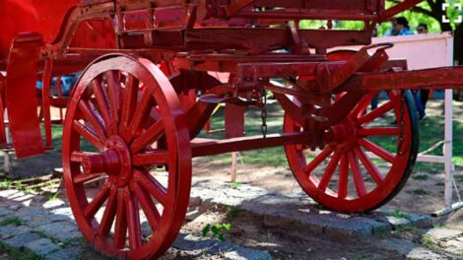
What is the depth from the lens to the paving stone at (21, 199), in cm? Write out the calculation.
Opposite edges: (11, 198), (34, 196)
Real size parallel to the image plane ≈ 21.6 cm
Size in the image = √((34 - 11)² + (198 - 196)²) = 23 px
Focal length ≈ 640 px
Depth = focal length × real size / size in the image = 640 × 21.6 / 23 = 601.0 cm
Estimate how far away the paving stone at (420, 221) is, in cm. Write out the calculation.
Opposite edges: (409, 219), (434, 222)
Real size parallel to the image plane ≈ 19.3 cm
Size in the image = √((434 - 409)² + (222 - 219)²) = 25 px
Depth = focal length × real size / size in the image = 640 × 19.3 / 25 = 494.1 cm
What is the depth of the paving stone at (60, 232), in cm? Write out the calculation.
Opposite edges: (38, 230), (75, 225)
Real size parallel to the image plane ≈ 27.9 cm
Size in the image = √((75 - 38)² + (230 - 225)²) = 37 px
Depth = focal length × real size / size in the image = 640 × 27.9 / 37 = 482.6 cm
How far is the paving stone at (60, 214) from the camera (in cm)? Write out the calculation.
Opposite edges: (50, 216), (73, 216)
Real size parallel to the image plane ≈ 18.9 cm
Size in the image = 73 - 50 = 23 px
Depth = focal length × real size / size in the image = 640 × 18.9 / 23 = 525.9 cm
